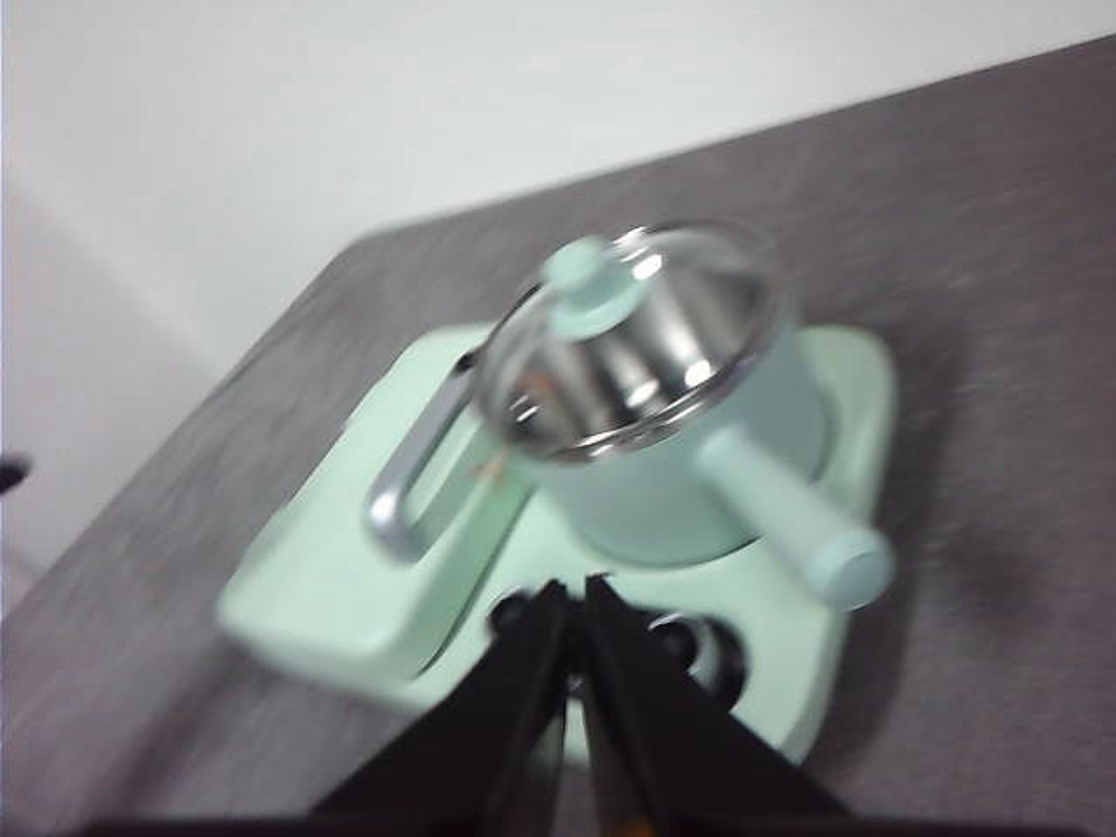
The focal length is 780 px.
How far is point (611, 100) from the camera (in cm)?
80.6
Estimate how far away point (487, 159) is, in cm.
91.8
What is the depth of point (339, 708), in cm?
48.2
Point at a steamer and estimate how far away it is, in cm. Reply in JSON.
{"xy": [698, 459], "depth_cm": 32.1}
